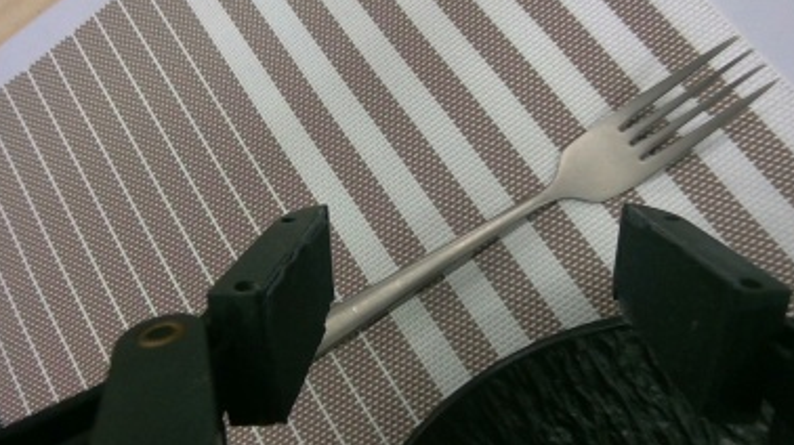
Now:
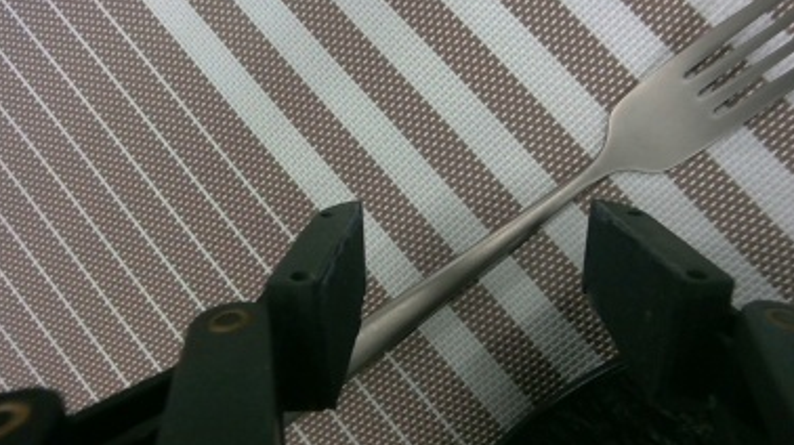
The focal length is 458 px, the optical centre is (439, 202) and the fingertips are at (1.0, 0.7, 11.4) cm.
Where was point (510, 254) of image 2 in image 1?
[472, 258]
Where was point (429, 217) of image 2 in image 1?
[410, 221]
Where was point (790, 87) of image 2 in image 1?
[697, 141]
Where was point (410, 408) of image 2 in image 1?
[375, 383]
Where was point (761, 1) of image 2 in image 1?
[676, 75]
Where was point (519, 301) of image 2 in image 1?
[477, 298]
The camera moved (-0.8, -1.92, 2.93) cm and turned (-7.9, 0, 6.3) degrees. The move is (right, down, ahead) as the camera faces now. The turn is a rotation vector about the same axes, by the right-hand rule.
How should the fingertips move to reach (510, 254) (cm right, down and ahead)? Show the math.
In image 1: (472, 258)
Lens distortion: small
Corrected for the turn = (472, 258) rotated by (7.9, 0, -6.3) degrees = (474, 191)
Disparity in y = 191 - 254 = -63 px
Pixels from centre = 191 - 202 = -11 px
Depth = (focal length · move down - pixels from centre · move ahead) / disparity = (458 · (-1.92) - (-11) · 2.93) / (-63) = (-879.36 - (-32.23)) / (-63) = -847.13 / (-63) = 13.4 cm
Right of the camera = (x - centre x) · depth / focal length = (510 - 439) · 13.4 / 458 = 2.1 cm
Down from the camera = (y - centre y) · depth / focal length = (254 - 202) · 13.4 / 458 = 1.5 cm
Offset = (right, down, depth) - fingertips = (2.1, 1.5, 13.4) - (1.0, 0.7, 11.4) = (1.1, 0.8, 2.0) cm
Between the fingers? no
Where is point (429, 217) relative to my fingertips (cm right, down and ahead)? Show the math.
In image 1: (410, 221)
Lens distortion: small
Corrected for the turn = (410, 221) rotated by (7.9, 0, -6.3) degrees = (409, 161)
Disparity in y = 161 - 217 = -56 px
Pixels from centre = 161 - 202 = -41 px
Depth = (focal length · move down - pixels from centre · move ahead) / disparity = (458 · (-1.92) - (-41) · 2.93) / (-56) = (-879.36 - (-120.13)) / (-56) = -759.23 / (-56) = 13.6 cm
Right of the camera = (x - centre x) · depth / focal length = (429 - 439) · 13.6 / 458 = -0.3 cm
Down from the camera = (y - centre y) · depth / focal length = (217 - 202) · 13.6 / 458 = 0.4 cm
Offset = (right, down, depth) - fingertips = (-0.3, 0.4, 13.6) - (1.0, 0.7, 11.4) = (-1.3, -0.3, 2.2) cm
Between the fingers? no
